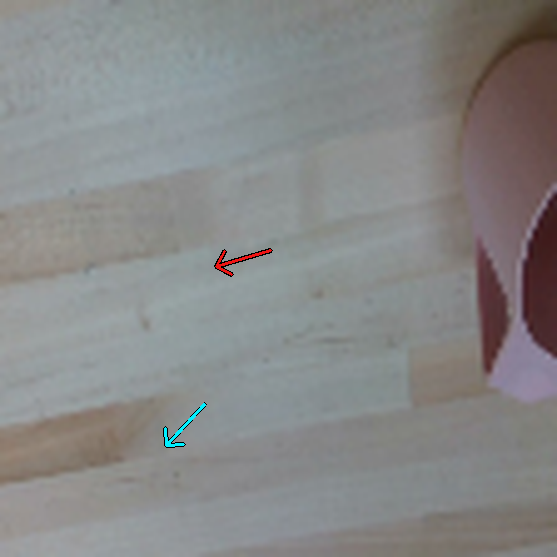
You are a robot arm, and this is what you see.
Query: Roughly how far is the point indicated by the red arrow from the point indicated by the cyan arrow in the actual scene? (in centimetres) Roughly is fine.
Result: around 11cm
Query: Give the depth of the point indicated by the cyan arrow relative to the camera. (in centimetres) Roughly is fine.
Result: around 41cm
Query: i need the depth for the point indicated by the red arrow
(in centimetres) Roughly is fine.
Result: around 35cm
